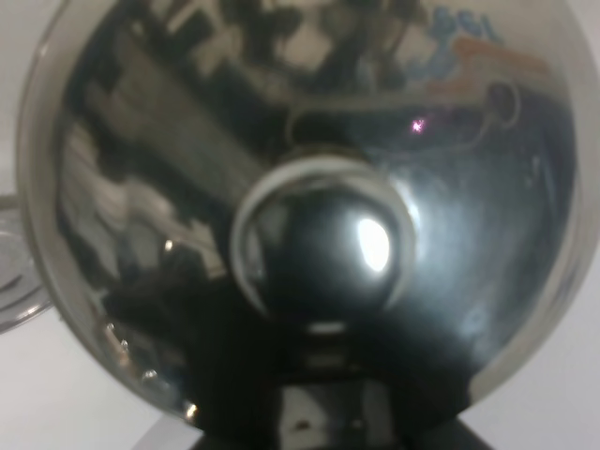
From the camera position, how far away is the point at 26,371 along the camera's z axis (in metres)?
0.34

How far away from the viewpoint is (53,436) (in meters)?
0.45

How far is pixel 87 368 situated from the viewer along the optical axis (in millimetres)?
394

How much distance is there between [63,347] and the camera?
1.145 ft

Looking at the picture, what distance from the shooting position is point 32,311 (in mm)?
297

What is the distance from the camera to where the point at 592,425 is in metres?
0.44

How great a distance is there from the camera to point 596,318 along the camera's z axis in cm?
42.5
